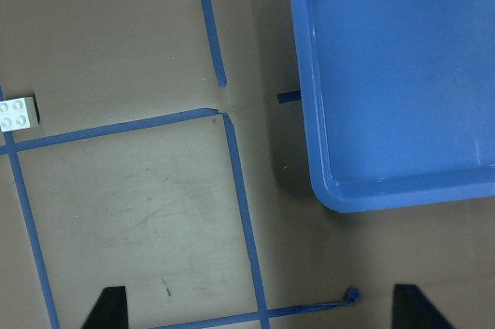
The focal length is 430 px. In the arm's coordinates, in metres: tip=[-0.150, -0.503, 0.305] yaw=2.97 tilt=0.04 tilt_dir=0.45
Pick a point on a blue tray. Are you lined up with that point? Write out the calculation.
Blue tray: at (409, 17)
Spot straight below the gripper: (250, 149)
Error right in the image: about 0.164 m
Error up in the image: about 0.139 m
Image right, in the arm's axes = (cos(yaw), sin(yaw)) = (cos(2.97), sin(2.97)) = (-0.985, 0.171)
Image up, in the arm's axes = (-sin(yaw), cos(yaw)) = (-0.171, -0.985)
Move = error right * image right + error up * image up = 0.164 * (-0.985, 0.171) + 0.139 * (-0.171, -0.985) = (-0.185, -0.109) m
Goal = tip + move = (-0.150, -0.503) + (-0.185, -0.109) = (-0.335, -0.612) m
Length of the move = sqrt((-0.185)^2 + (-0.109)^2) = 0.215 m
Lined up (within 0.02 m)? 0.215 >= 0.02, so no
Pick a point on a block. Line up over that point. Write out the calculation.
Block: at (17, 114)
Spot straight below the gripper: (250, 149)
Error right in the image: about -0.255 m
Error up in the image: about 0.041 m
Image right, in the arm's axes = (cos(yaw), sin(yaw)) = (cos(2.97), sin(2.97)) = (-0.985, 0.171)
Image up, in the arm's axes = (-sin(yaw), cos(yaw)) = (-0.171, -0.985)
Move = error right * image right + error up * image up = -0.255 * (-0.985, 0.171) + 0.041 * (-0.171, -0.985) = (0.244, -0.084) m
Goal = tip + move = (-0.150, -0.503) + (0.244, -0.084) = (0.094, -0.587) m
Length of the move = sqrt(0.244^2 + (-0.084)^2) = 0.258 m
Lined up to begin with (within 0.02 m)? 0.258 >= 0.02, so no
